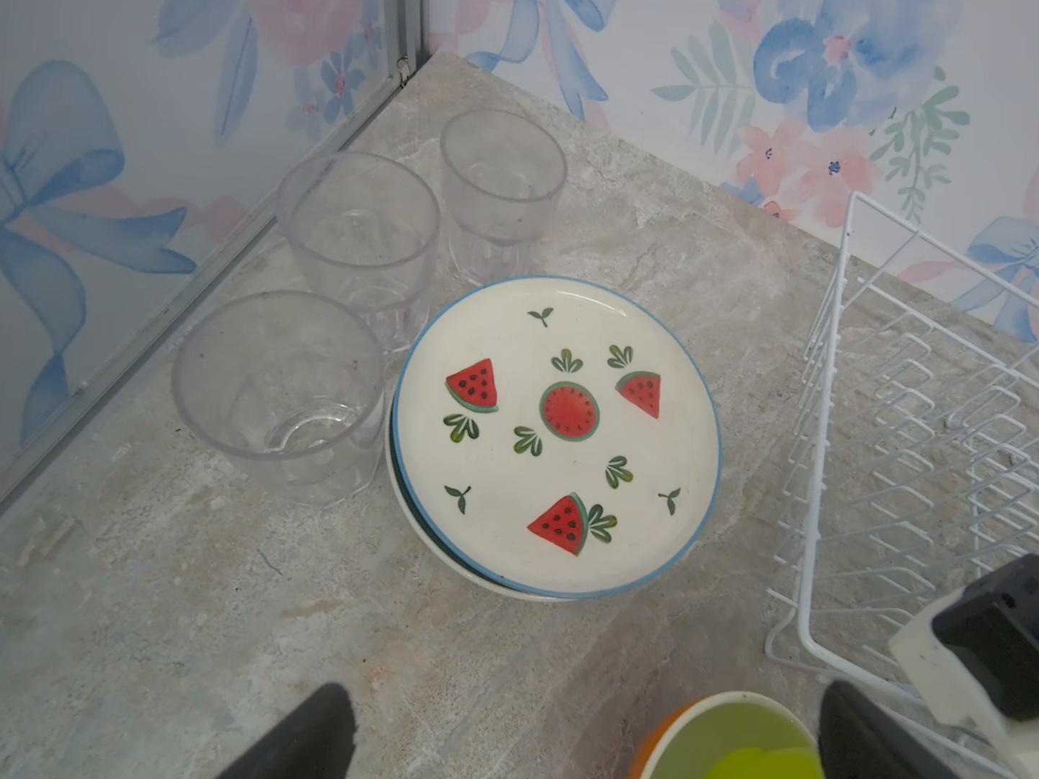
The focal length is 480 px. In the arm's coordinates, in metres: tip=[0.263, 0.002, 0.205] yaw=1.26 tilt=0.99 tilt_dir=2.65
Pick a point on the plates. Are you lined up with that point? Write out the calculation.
Plates: at (557, 437)
Where the gripper would land if lowered vertically: (484, 714)
Error right in the image: about 0.029 m
Error up in the image: about 0.145 m
Image right, in the arm's axes = (cos(yaw), sin(yaw)) = (cos(1.26), sin(1.26)) = (0.306, 0.952)
Image up, in the arm's axes = (-sin(yaw), cos(yaw)) = (-0.952, 0.306)
Move = error right * image right + error up * image up = 0.029 * (0.306, 0.952) + 0.145 * (-0.952, 0.306) = (-0.129, 0.072) m
Goal = tip + move = (0.263, 0.002) + (-0.129, 0.072) = (0.134, 0.074) m
Distance to move = sqrt((-0.129)^2 + 0.072^2) = 0.148 m
Lined up (within 0.02 m)? 0.148 >= 0.02, so no
